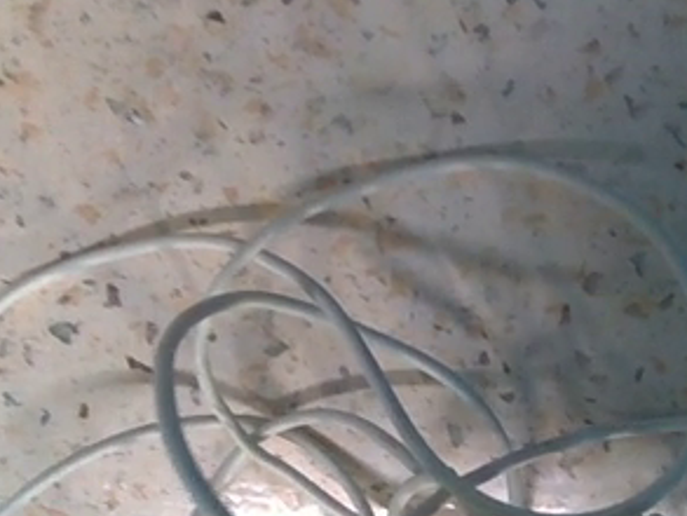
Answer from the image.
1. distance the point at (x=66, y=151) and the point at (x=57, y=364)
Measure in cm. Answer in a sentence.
The direct distance between the point at (x=66, y=151) and the point at (x=57, y=364) works out to 3.0 cm.
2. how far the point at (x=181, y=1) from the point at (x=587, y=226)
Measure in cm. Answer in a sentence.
The Euclidean distance from the point at (x=181, y=1) to the point at (x=587, y=226) measures 5.7 cm.
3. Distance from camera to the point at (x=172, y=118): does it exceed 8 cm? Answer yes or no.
Yes.
